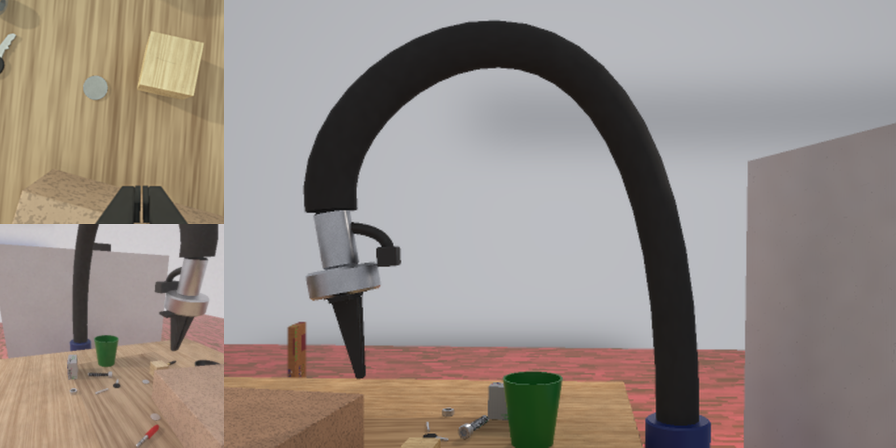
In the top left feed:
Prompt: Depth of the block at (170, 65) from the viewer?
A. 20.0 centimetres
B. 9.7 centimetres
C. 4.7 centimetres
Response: A. 20.0 centimetres

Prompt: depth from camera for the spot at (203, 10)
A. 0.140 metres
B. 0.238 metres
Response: B. 0.238 metres

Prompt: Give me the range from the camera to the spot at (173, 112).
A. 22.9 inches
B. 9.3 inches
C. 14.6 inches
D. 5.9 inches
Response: B. 9.3 inches

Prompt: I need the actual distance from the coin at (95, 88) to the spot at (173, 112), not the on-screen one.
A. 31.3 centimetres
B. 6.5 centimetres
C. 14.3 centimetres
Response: B. 6.5 centimetres

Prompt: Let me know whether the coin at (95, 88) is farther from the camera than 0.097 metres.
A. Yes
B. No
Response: A. Yes

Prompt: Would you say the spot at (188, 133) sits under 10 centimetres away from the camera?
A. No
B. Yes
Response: A. No

